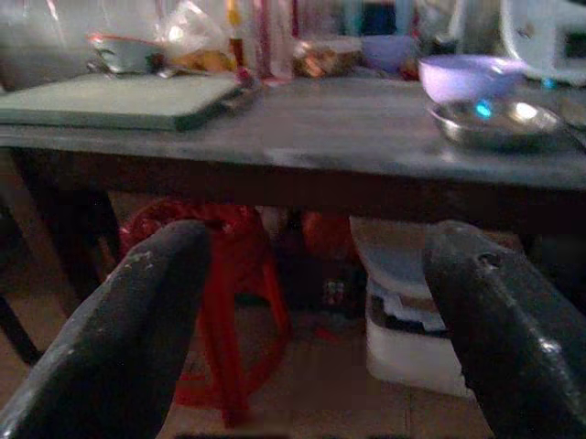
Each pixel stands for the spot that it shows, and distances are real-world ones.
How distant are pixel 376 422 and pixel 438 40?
841 mm

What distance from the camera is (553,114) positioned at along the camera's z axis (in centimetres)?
38.1

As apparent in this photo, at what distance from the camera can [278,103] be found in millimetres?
586

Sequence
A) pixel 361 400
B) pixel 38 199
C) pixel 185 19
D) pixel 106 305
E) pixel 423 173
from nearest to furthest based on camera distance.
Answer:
pixel 106 305
pixel 423 173
pixel 38 199
pixel 185 19
pixel 361 400

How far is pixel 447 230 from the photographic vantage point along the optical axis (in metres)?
0.094

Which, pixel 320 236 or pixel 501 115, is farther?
pixel 320 236

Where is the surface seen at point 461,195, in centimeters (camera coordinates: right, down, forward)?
(16.8, -2.6, 37.7)

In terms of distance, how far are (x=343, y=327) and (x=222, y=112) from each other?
0.716 meters

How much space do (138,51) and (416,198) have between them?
2.014ft

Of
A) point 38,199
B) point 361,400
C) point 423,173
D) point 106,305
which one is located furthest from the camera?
point 361,400

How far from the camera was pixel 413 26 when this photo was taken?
2.746 ft

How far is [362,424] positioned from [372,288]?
12.07 inches

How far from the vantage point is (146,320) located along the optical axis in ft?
0.204

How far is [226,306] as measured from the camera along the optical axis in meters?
0.688

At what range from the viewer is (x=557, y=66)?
61.2 centimetres

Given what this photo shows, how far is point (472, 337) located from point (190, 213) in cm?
73.1

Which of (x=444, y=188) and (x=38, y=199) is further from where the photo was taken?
(x=38, y=199)

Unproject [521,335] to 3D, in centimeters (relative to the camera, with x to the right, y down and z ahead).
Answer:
(3.7, 1.9, 6.1)

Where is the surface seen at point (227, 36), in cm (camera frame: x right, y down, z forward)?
(-12.9, -35.1, 70.5)

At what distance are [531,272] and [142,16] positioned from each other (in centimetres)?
84.1

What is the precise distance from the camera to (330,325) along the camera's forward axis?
3.448ft

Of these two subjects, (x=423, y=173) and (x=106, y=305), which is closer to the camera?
(x=106, y=305)

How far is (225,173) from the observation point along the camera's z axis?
42.2 centimetres
